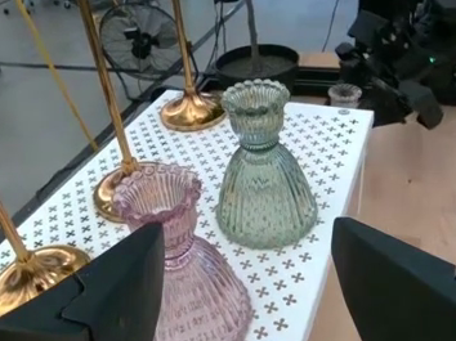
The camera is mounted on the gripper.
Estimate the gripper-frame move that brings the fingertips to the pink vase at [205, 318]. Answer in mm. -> left: 11 millimetres; down: 82 millimetres; forward: 63 millimetres
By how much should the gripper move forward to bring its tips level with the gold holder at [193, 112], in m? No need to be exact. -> 0.29 metres
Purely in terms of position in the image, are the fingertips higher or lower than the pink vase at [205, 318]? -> higher
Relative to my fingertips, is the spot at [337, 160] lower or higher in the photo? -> higher
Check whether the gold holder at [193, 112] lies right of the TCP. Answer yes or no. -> no
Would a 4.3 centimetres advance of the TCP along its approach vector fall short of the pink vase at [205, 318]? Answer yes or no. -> yes
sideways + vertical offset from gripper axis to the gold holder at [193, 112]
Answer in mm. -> left: 24 millimetres; down: 35 millimetres
